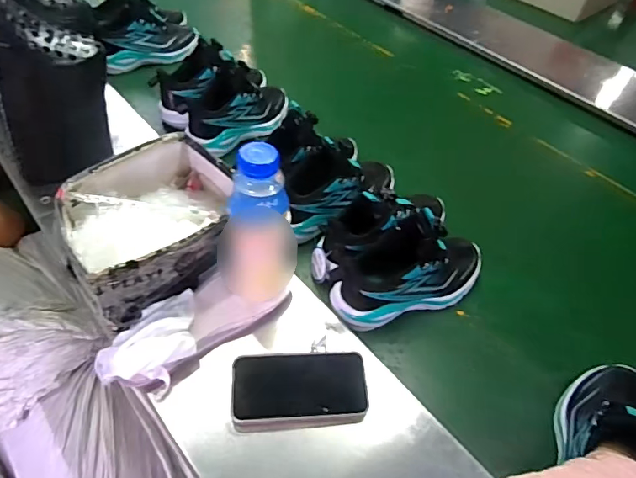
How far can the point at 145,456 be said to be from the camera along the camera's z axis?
753 millimetres

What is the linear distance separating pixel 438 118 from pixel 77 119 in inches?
27.98

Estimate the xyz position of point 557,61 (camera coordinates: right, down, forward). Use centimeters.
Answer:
(102.9, -76.5, 201.5)

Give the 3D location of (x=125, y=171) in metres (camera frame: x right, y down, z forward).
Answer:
(-0.248, -0.088, 0.606)

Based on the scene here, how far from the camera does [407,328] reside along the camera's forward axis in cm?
62.8

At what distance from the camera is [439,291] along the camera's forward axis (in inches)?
25.11

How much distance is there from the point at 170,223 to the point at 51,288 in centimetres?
47.5

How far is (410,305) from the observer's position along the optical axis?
0.618m

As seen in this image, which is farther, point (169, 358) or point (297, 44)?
point (297, 44)

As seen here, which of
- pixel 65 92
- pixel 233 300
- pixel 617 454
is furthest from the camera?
pixel 65 92

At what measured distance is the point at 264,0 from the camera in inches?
49.23

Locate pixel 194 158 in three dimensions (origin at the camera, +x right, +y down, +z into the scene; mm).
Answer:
(-174, -114, 662)

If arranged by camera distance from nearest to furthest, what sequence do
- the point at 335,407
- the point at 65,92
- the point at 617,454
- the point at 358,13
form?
1. the point at 617,454
2. the point at 335,407
3. the point at 65,92
4. the point at 358,13

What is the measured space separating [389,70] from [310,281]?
24.96 inches

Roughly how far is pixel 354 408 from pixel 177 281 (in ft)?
0.837

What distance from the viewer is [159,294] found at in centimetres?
55.6

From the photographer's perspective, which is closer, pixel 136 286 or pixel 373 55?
pixel 136 286

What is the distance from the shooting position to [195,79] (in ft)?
2.732

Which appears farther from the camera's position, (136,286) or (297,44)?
(297,44)

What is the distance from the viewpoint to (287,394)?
0.523 metres

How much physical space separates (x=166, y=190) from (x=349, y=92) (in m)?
0.589

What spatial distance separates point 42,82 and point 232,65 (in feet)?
0.946

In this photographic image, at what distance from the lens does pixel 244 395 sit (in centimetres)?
51.3
